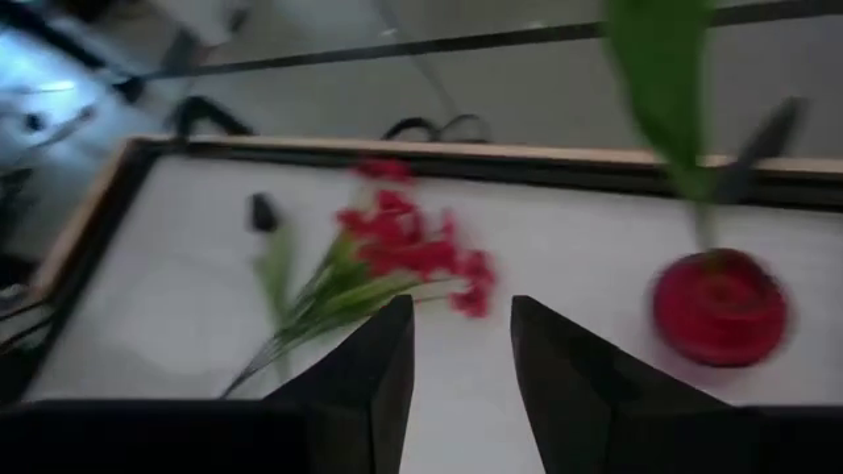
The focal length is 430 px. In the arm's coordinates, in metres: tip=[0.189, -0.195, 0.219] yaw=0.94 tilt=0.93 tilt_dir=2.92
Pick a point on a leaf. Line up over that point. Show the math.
Leaf: pixel (765, 146)
Where the gripper would land: (599, 400)
Error right in the image ≈ 0.131 m
Error up in the image ≈ 0.146 m
Image right, in the arm's axes = (cos(yaw), sin(yaw)) = (cos(0.94), sin(0.94)) = (0.590, 0.808)
Image up, in the arm's axes = (-sin(yaw), cos(yaw)) = (-0.808, 0.590)
Move = error right × image right + error up × image up = 0.131 × (0.590, 0.808) + 0.146 × (-0.808, 0.590) = (-0.041, 0.192) m
Target = tip + move = (0.189, -0.195) + (-0.041, 0.192) = (0.148, -0.003) m
Distance to move = √((-0.041)² + 0.192²) = 0.196 m
Already lined up (within 0.02 m)? 0.196 ≥ 0.02, so no
